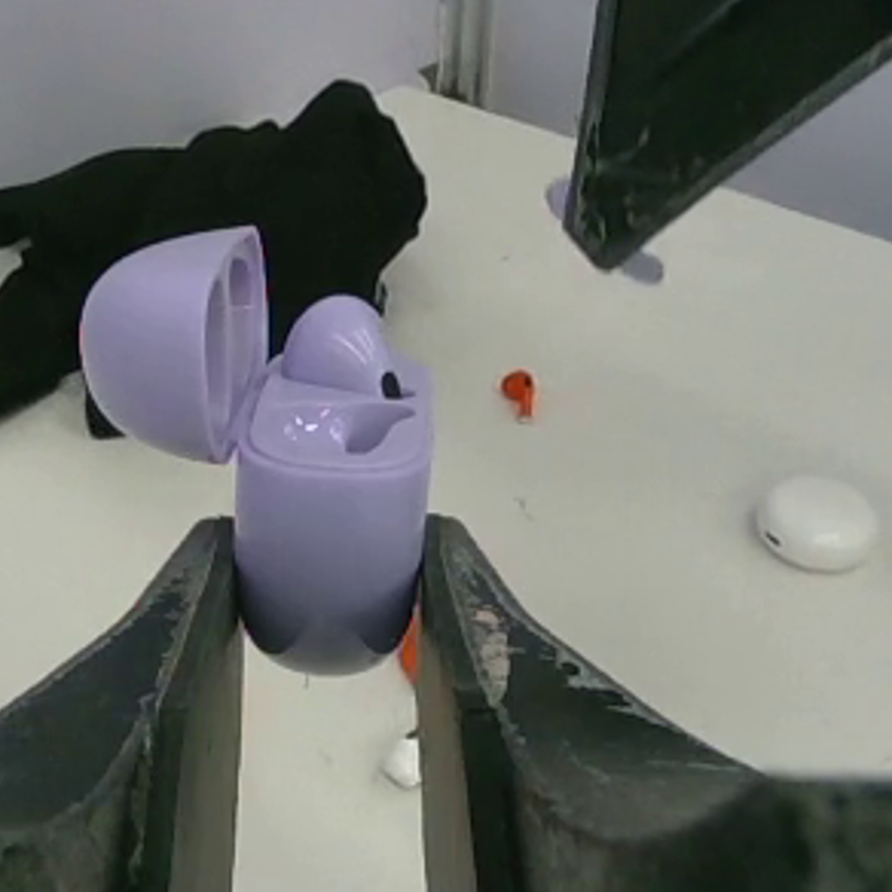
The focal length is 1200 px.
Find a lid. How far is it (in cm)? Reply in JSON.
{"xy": [178, 316], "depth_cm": 12.1}
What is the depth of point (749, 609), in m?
0.479
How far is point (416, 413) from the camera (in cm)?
12.8
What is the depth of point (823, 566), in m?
0.493
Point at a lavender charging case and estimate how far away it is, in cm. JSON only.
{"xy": [319, 423], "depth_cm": 12.1}
